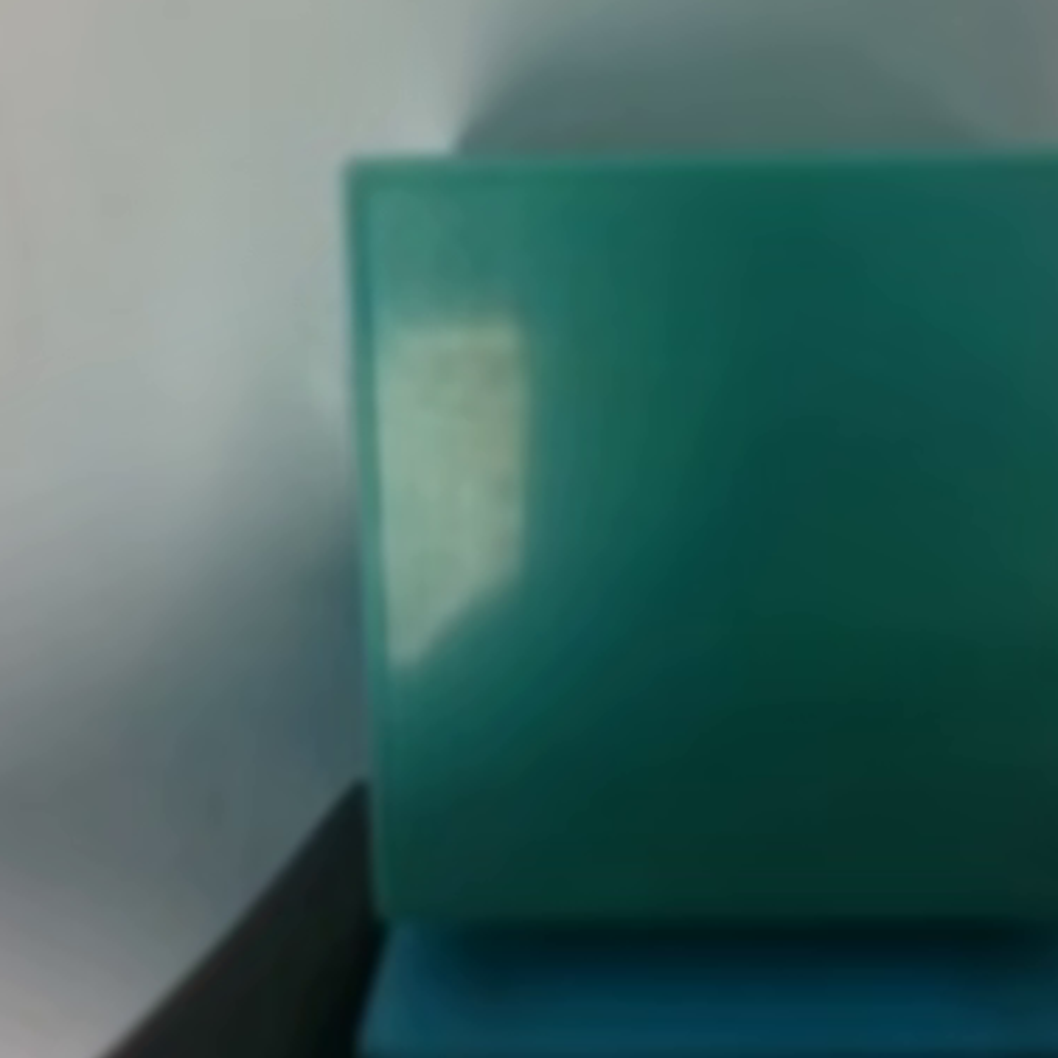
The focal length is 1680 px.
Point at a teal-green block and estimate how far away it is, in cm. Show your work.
Position in the image: (747, 534)
Opposite edges: (750, 161), (750, 916)
Size in the image = 916 - 161 = 755 px
True size: about 4.1 cm
Distance = focal length * true size / size in the image = 1680 * 4.1 / 755 = 9.1 cm
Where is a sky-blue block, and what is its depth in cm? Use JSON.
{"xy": [747, 1014], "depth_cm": 9.4}
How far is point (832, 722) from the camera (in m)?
0.09
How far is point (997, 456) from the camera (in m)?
0.09
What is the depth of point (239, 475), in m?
0.13
